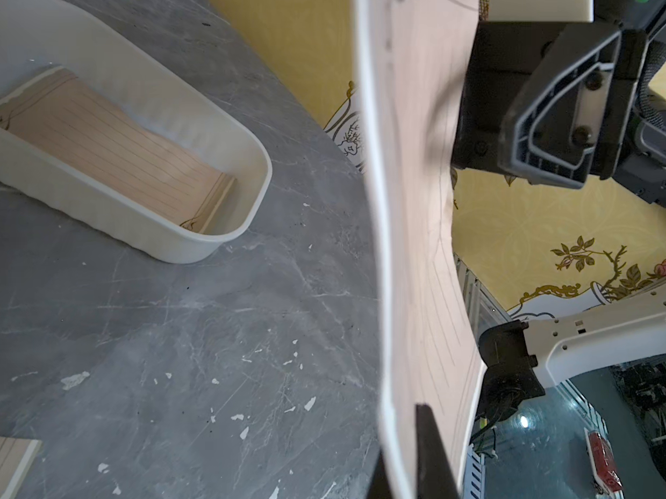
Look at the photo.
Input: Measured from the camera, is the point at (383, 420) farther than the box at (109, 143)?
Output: No
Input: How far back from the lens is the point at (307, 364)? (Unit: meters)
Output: ~0.407 m
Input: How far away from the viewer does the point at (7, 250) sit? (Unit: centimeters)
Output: ~31.1 cm
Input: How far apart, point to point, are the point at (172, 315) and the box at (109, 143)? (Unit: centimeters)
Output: ~17.6 cm
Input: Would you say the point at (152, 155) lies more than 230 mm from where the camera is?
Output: Yes
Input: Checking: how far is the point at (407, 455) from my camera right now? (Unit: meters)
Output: ~0.070 m
